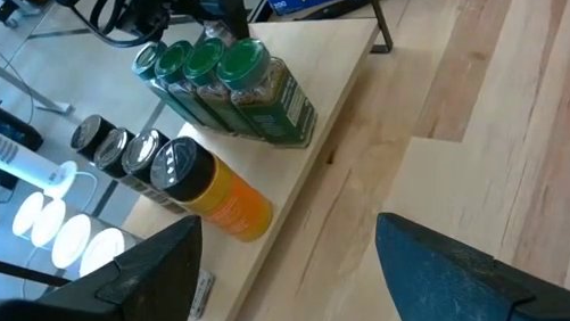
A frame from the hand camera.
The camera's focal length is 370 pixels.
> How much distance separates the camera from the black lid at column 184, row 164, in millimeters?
258
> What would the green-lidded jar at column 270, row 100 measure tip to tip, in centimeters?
11.1
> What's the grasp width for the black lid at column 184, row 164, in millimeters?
46
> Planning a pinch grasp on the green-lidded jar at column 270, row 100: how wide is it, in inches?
2.1
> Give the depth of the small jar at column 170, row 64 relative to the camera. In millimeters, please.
346
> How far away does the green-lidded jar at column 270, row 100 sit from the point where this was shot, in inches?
11.8
